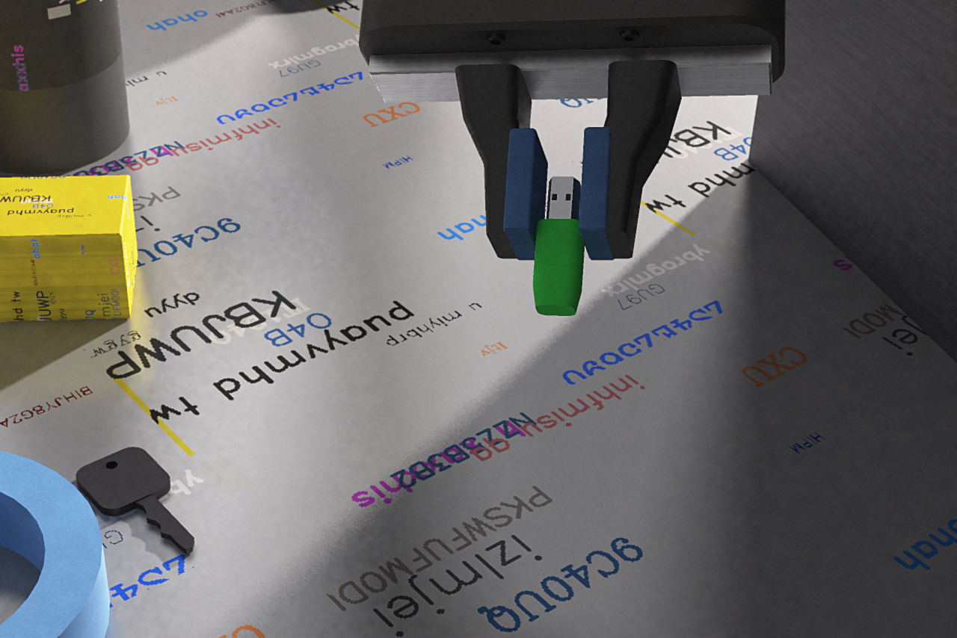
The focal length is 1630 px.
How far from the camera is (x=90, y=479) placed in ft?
1.75

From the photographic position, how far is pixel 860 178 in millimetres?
649

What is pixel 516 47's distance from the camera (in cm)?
42.1

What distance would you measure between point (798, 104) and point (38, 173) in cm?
32.4

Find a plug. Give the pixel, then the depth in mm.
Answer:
(559, 251), 406 mm

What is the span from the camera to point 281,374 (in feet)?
1.94

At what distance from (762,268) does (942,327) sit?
0.08 metres

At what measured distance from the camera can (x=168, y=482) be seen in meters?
0.54

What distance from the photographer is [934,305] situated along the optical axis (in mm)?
618

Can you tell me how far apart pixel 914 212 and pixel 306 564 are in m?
0.27

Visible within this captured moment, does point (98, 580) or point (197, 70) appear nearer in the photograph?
point (98, 580)

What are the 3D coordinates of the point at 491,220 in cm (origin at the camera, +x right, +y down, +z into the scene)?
(0.3, -2.5, 40.7)

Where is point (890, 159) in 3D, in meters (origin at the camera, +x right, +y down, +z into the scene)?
(0.158, -0.061, 0.627)

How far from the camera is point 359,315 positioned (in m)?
0.62

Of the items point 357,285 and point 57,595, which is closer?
point 57,595

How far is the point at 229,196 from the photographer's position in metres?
0.69

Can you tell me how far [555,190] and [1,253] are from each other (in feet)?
0.86

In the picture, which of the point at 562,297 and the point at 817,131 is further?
the point at 817,131
